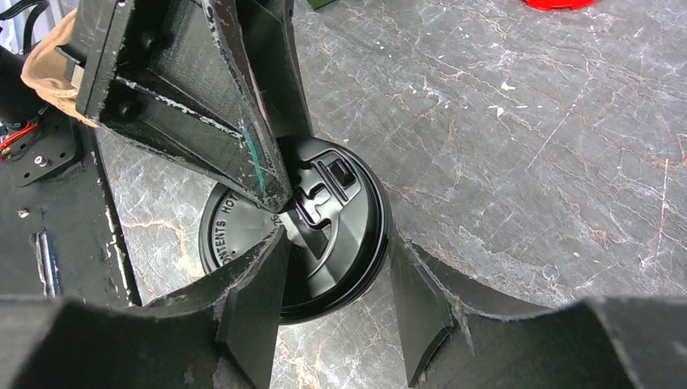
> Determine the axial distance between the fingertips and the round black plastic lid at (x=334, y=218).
0.7 centimeters
